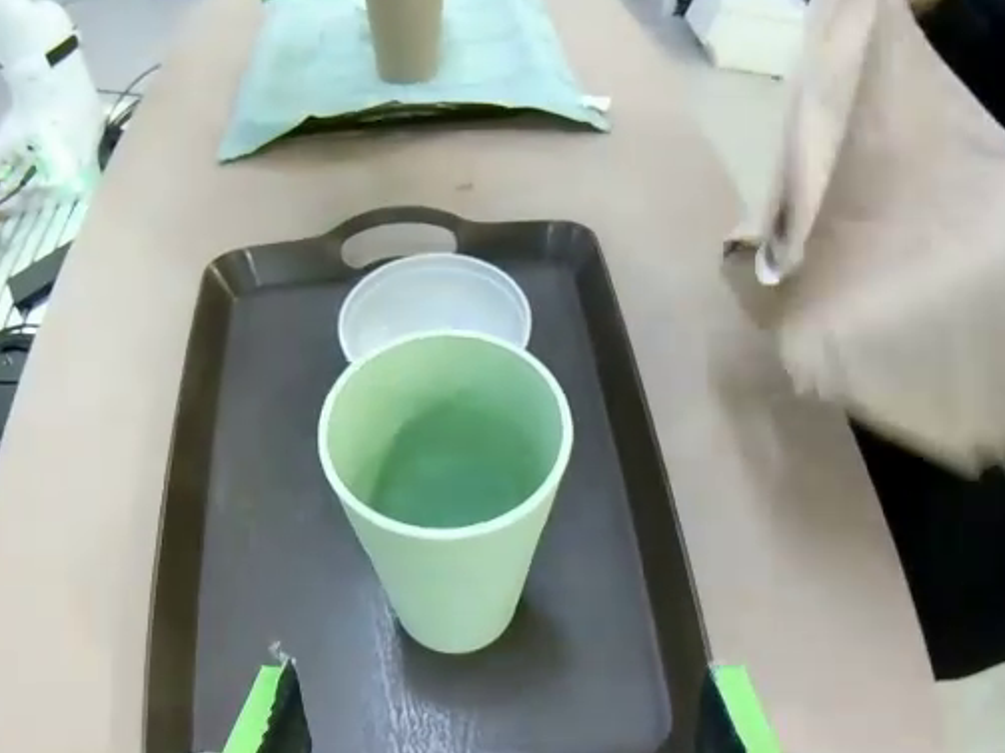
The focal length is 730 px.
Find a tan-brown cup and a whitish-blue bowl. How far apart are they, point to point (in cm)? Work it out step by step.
Tan-brown cup: at (402, 24), depth ≈ 59.4 cm
Whitish-blue bowl: at (422, 294), depth ≈ 44.9 cm
Difference in the image plane ≈ 31.7 cm
Depth difference = 59.4 - 44.9 = 14.5 cm
Total distance = sqrt(difference in the image plane^2 + depth difference^2) = sqrt(31.7^2 + 14.5^2) = 34.9 cm
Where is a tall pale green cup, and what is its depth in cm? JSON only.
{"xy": [442, 480], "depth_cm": 33.9}
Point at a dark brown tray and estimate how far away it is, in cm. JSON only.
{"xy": [244, 576], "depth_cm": 38.9}
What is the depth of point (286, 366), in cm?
46.6
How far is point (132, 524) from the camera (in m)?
0.41
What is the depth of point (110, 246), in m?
0.55
